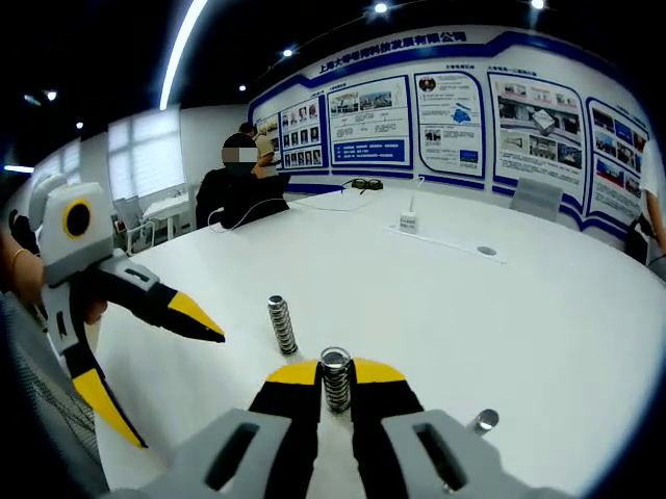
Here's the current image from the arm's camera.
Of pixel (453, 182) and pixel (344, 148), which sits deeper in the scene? pixel (344, 148)
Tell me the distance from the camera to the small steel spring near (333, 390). 11 cm
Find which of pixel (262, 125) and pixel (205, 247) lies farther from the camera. pixel (262, 125)
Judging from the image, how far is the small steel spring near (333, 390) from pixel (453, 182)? 220 cm
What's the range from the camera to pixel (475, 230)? 45 cm
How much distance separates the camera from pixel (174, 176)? 318 cm
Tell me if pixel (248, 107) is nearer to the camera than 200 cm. no
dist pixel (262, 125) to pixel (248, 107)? 91 cm
